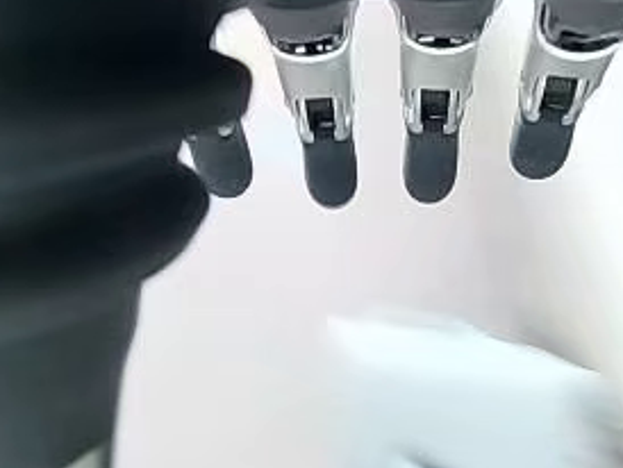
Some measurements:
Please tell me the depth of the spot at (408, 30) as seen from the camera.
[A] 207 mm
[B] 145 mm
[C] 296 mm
B
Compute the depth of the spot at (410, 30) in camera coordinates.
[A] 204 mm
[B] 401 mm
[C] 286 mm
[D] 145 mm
D
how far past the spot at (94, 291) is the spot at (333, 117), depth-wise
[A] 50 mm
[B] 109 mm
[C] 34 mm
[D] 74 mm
B
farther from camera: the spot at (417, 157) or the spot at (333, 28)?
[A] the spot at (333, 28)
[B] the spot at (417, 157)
B
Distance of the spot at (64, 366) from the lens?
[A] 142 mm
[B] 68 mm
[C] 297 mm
B
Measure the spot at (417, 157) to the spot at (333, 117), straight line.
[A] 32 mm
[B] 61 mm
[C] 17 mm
A
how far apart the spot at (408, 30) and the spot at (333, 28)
16 mm
